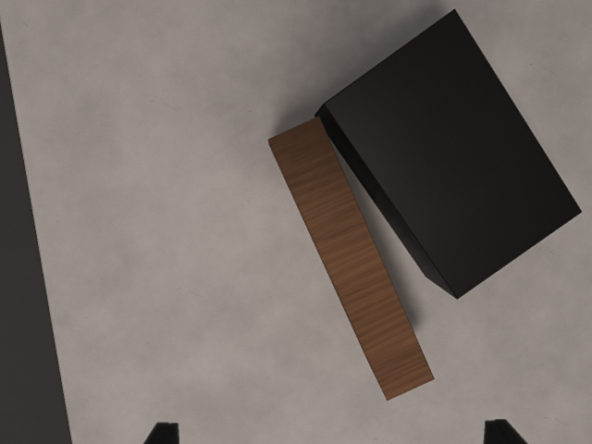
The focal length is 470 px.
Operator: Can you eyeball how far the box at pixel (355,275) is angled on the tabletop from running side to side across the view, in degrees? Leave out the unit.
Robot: 66
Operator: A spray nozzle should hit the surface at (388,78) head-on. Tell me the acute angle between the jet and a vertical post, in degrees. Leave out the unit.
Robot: 0
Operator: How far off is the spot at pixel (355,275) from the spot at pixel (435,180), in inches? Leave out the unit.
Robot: 3.4
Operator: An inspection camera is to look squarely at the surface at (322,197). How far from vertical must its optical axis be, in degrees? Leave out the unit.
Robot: 0
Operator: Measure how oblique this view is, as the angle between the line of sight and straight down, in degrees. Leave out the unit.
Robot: 7
